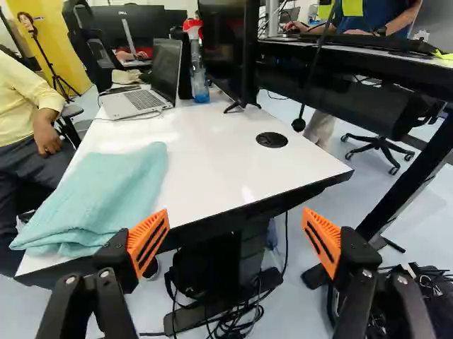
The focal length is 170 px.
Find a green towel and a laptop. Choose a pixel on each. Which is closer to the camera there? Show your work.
Green towel: pixel (109, 193), depth: about 27.5 cm
Laptop: pixel (128, 104), depth: about 67.6 cm
Comparison: 27.5 < 67.6
Closer: green towel
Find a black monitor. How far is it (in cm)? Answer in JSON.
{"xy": [230, 20], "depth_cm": 48.5}
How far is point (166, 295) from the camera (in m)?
0.839
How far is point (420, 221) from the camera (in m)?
1.161
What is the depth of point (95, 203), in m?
0.256
